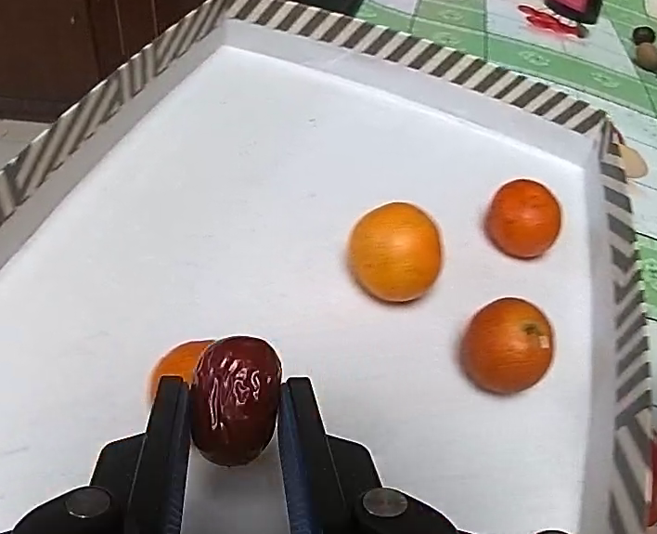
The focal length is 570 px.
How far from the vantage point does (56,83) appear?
142.1 centimetres

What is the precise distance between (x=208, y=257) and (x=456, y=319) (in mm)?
94

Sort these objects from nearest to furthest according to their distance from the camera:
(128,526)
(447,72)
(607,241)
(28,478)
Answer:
1. (128,526)
2. (28,478)
3. (607,241)
4. (447,72)

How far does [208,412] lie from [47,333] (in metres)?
0.091

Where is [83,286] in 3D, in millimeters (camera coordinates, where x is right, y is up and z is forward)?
(-85, -7, 188)

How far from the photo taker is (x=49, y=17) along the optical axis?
126.6cm

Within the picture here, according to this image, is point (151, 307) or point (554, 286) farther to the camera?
point (554, 286)

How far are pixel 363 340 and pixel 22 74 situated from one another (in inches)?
63.20

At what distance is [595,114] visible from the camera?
0.904 ft

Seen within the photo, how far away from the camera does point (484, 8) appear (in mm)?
453

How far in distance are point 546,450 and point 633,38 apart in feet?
1.462

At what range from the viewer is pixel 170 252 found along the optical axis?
20.6 centimetres

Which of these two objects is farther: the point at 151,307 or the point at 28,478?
the point at 151,307

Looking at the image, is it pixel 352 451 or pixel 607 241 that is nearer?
pixel 352 451

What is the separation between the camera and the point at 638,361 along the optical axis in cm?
17.1

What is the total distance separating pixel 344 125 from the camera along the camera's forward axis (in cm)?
27.9

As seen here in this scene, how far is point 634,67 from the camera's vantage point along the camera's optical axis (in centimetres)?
41.8

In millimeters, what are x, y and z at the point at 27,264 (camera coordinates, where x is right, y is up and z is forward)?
(-109, 1, 188)

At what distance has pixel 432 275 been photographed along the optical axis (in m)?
0.198

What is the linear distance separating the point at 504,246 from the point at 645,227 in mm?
106

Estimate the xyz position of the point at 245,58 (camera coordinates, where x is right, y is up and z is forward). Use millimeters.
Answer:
(-44, 117, 305)

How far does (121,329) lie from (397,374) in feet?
0.307

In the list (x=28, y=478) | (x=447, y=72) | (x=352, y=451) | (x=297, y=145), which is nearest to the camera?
(x=352, y=451)
